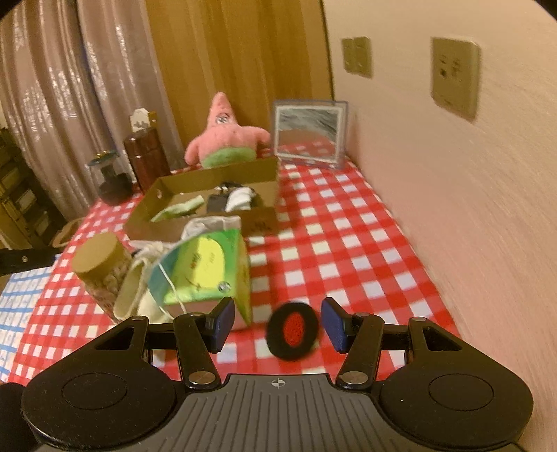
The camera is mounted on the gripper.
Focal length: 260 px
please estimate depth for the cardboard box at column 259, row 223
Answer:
roughly 46.9 cm
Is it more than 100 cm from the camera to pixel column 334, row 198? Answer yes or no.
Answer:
no
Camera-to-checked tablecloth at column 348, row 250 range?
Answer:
roughly 42.9 cm
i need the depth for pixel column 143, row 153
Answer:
roughly 63.4 cm
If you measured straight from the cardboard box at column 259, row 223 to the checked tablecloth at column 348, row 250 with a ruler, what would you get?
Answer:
roughly 16.4 cm
